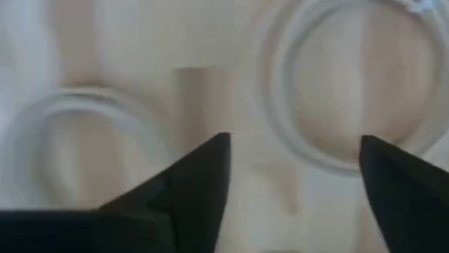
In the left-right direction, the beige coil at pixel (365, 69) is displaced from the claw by 0.06 metres to the right.
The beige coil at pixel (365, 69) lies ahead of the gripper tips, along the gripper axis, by 0.12 metres.
